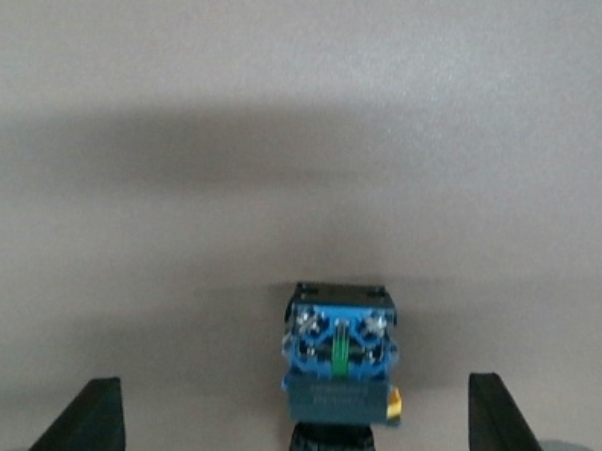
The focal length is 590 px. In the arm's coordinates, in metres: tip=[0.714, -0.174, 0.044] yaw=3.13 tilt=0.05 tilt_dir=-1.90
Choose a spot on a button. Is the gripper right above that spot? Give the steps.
Button: at (336, 415)
Spot straight below the gripper: (298, 360)
Offset right in the picture ≈ 0.011 m
Offset up in the picture ≈ -0.017 m
Picture right, in the arm's axes = (cos(yaw), sin(yaw)) = (cos(3.13), sin(3.13)) = (-1.000, 0.012)
Picture up, in the arm's axes = (-sin(yaw), cos(yaw)) = (-0.012, -1.000)
Move = offset right × picture right + offset up × picture up = 0.011 × (-1.000, 0.012) + (-0.017) × (-0.012, -1.000) = (-0.011, 0.017) m
Target = tip + move = (0.714, -0.174) + (-0.011, 0.017) = (0.703, -0.157) m
Distance to move = √((-0.011)² + 0.017²) = 0.02025 m
Lined up (within 0.02 m)? 0.02025 ≥ 0.02, so no
